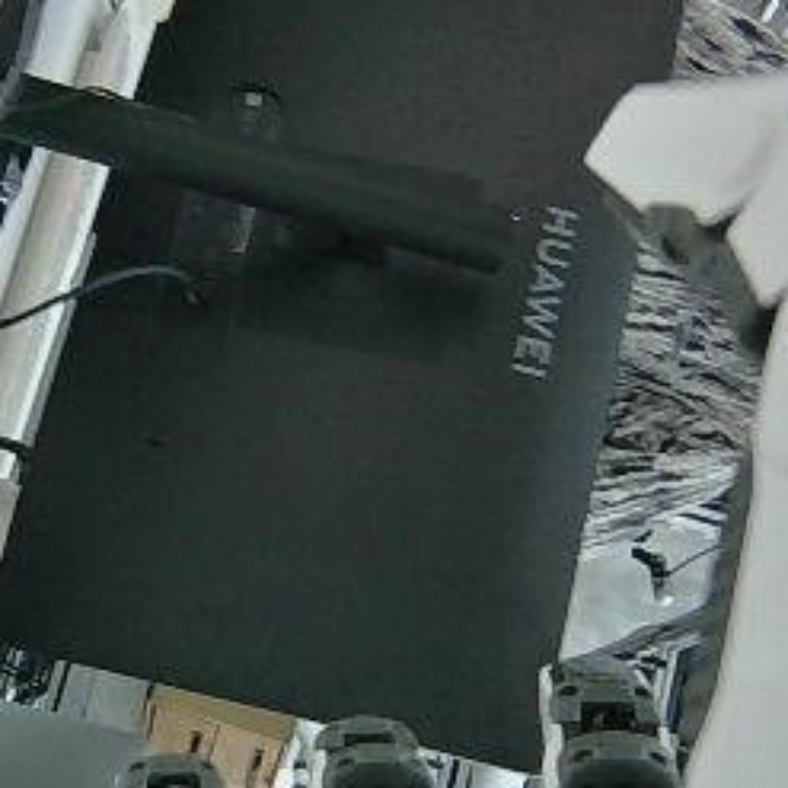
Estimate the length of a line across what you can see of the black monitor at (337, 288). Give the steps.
Physical span: about 31.1 cm
Endpoints: (97, 230), (611, 355)
Apparent span = sqrt((611 - 97)^2 + (355 - 230)^2) = 529 px
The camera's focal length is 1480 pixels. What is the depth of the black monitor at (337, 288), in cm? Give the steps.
Distance from the camera = focal length * physical span / apparent span = 1480 * 31.1 / 529 = 87.0 cm
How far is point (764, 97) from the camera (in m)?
0.13
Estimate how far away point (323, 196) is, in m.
0.79
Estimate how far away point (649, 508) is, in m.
1.58
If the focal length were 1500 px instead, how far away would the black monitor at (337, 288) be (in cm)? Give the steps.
Distance from the camera = focal length * physical span / apparent span = 1500 * 31.1 / 529 = 88.2 cm
